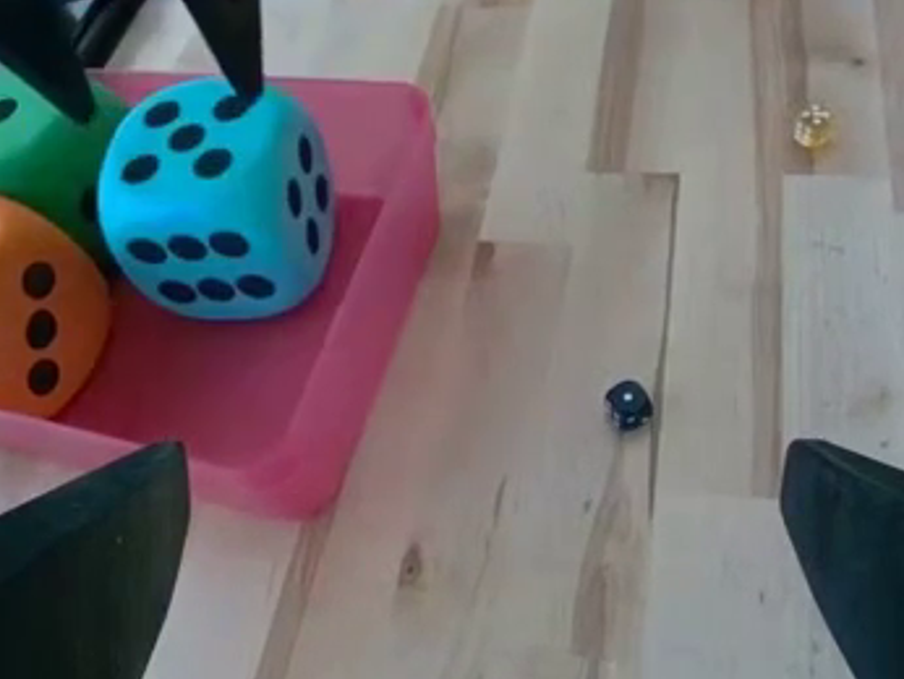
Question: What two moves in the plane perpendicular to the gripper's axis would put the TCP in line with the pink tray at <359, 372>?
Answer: 0.033 metres left, 0.076 metres down

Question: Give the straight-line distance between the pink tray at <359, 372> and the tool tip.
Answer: 0.227 metres

